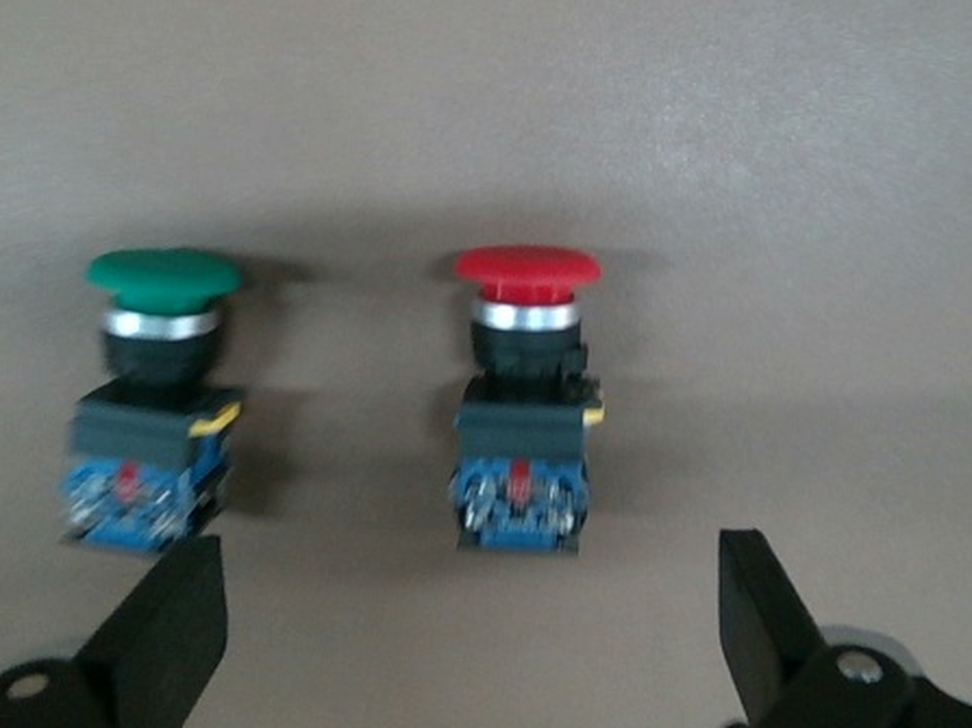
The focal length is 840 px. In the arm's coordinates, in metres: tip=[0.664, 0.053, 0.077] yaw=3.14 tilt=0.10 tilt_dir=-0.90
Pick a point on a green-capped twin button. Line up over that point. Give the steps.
Green-capped twin button: pixel (155, 394)
Spot straight below the gripper: (497, 462)
Error right in the picture ≈ -0.094 m
Error up in the picture ≈ 0.017 m
Picture right, in the arm's axes = (cos(yaw), sin(yaw)) = (cos(3.14), sin(3.14)) = (-1.000, 0.002)
Picture up, in the arm's axes = (-sin(yaw), cos(yaw)) = (-0.002, -1.000)
Move = error right × picture right + error up × picture up = -0.094 × (-1.000, 0.002) + 0.017 × (-0.002, -1.000) = (0.094, -0.017) m
Target = tip + move = (0.664, 0.053) + (0.094, -0.017) = (0.758, 0.036) m
Length of the move = √(0.094² + (-0.017)²) = 0.096 m
Lined up before the move (within 0.02 m)? 0.096 ≥ 0.02, so no
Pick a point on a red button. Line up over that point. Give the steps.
Red button: pixel (529, 394)
Spot straight below the gripper: (497, 462)
Error right in the picture ≈ 0.009 m
Error up in the picture ≈ 0.017 m
Picture right, in the arm's axes = (cos(yaw), sin(yaw)) = (cos(3.14), sin(3.14)) = (-1.000, 0.002)
Picture up, in the arm's axes = (-sin(yaw), cos(yaw)) = (-0.002, -1.000)
Move = error right × picture right + error up × picture up = 0.009 × (-1.000, 0.002) + 0.017 × (-0.002, -1.000) = (-0.009, -0.017) m
Target = tip + move = (0.664, 0.053) + (-0.009, -0.017) = (0.655, 0.036) m
Length of the move = √((-0.009)² + (-0.017)²) = 0.019 m
Lined up before the move (within 0.02 m)? 0.019 < 0.02, so yes
